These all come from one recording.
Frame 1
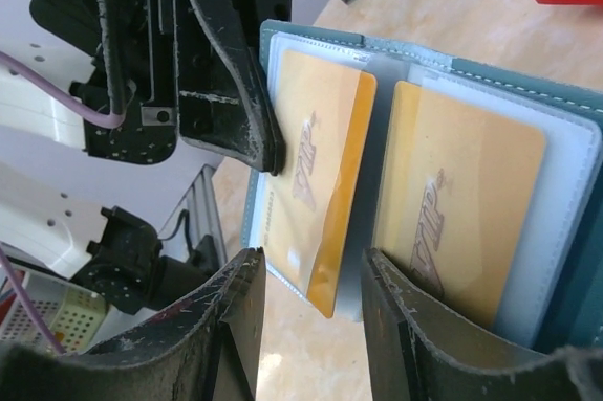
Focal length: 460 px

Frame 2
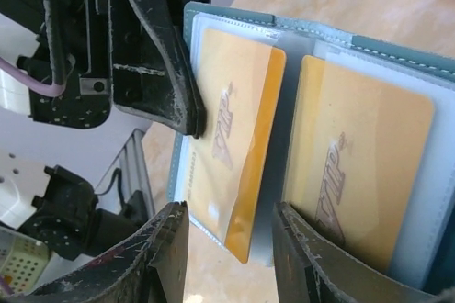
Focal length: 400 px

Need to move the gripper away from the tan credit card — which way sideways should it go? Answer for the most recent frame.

Left

